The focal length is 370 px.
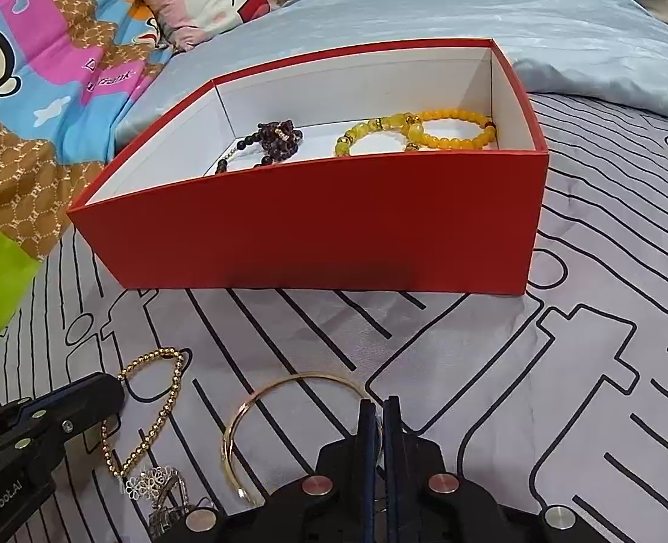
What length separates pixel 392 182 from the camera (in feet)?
0.379

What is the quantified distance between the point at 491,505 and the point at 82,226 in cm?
21.9

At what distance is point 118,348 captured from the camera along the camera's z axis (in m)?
0.181

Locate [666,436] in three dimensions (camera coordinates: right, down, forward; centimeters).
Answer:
(11.7, 5.5, 8.3)

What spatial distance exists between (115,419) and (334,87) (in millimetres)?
266

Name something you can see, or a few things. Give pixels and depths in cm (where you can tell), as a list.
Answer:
- thin gold bangle [282, 391]
- red box [318, 228]: 13.9 cm
- striped bedspread [649, 397]: 9.5 cm
- dark beaded bracelet [273, 141]

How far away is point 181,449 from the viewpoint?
132mm

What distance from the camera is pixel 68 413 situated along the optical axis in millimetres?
115

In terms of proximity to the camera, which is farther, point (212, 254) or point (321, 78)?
point (321, 78)

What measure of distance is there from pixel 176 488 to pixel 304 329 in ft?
0.284

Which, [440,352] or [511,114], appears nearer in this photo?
[440,352]

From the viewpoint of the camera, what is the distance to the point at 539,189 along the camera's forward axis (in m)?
0.103

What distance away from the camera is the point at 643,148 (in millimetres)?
194

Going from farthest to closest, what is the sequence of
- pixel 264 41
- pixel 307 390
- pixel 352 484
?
pixel 264 41, pixel 307 390, pixel 352 484

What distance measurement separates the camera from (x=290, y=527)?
60mm

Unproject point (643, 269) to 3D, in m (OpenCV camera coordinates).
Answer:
(0.143, -0.006, 0.131)

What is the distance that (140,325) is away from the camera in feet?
0.614

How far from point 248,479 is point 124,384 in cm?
9.0
